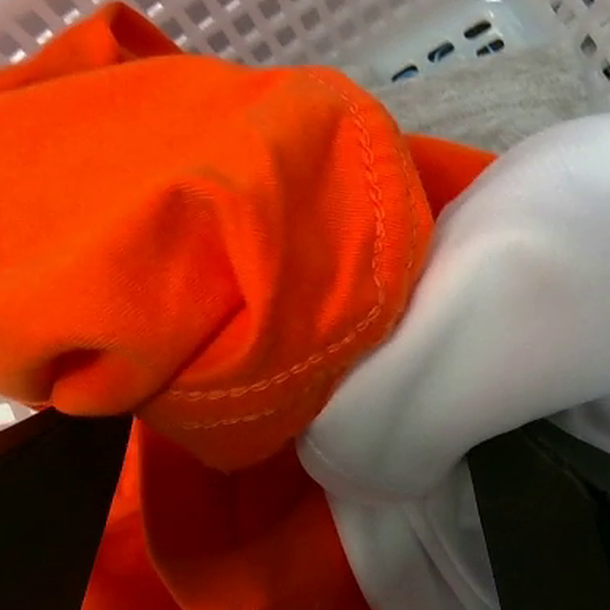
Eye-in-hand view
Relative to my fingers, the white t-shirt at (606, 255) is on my right.
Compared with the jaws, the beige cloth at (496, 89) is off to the right.
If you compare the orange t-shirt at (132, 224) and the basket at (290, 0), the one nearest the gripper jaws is the orange t-shirt.
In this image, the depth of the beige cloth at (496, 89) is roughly 0.22 m.
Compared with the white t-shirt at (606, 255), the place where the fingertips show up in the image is lower.
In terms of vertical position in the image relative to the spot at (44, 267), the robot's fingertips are further down.
